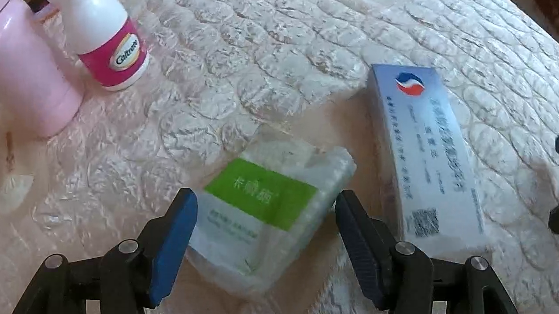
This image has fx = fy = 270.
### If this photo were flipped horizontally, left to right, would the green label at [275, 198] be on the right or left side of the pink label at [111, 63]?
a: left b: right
a

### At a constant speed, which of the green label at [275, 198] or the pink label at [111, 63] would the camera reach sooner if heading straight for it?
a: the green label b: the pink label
a

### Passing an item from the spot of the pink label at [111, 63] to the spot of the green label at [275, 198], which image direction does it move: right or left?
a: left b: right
b

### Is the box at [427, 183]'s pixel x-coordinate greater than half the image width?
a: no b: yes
b

